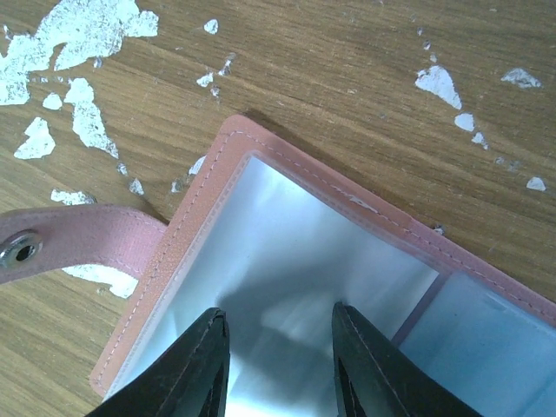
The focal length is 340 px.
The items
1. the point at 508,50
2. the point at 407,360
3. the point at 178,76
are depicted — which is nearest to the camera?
the point at 407,360

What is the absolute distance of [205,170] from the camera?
0.336 feet

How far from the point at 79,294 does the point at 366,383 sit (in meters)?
0.103

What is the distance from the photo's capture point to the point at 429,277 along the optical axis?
0.288ft

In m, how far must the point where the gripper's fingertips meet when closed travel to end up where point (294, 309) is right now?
0.006

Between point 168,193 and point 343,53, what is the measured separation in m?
0.067

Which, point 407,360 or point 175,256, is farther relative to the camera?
point 175,256

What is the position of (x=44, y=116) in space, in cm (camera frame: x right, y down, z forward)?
(-8.3, -3.3, 11.9)

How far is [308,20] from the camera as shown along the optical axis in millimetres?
96

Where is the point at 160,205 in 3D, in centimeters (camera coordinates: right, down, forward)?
(-3.9, -0.1, 11.0)

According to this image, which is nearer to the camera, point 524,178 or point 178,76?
point 524,178

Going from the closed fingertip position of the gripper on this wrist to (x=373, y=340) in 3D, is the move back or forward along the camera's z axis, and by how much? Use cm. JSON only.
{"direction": "back", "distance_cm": 2.4}

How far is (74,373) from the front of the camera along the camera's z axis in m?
0.123

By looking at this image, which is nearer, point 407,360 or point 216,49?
point 407,360

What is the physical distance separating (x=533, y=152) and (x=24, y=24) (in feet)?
0.543

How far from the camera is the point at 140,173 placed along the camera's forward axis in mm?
111

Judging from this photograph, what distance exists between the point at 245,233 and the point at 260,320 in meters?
0.026

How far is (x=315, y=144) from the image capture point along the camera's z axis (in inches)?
3.83

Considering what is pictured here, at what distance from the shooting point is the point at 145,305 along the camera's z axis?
0.111 meters

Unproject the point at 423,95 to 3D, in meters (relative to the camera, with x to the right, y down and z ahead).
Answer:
(0.038, -0.030, 0.090)

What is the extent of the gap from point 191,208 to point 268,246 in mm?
26

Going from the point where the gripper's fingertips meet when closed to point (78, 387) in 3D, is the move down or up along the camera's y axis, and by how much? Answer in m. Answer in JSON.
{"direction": "down", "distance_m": 0.032}

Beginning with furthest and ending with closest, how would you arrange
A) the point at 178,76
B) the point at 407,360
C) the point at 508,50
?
1. the point at 178,76
2. the point at 508,50
3. the point at 407,360

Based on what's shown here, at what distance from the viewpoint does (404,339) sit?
0.295 feet

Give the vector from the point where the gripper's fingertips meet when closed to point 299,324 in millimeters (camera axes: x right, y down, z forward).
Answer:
(5, 0, 3)

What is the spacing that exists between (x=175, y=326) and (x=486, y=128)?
106 mm

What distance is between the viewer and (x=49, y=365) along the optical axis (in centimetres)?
12.5
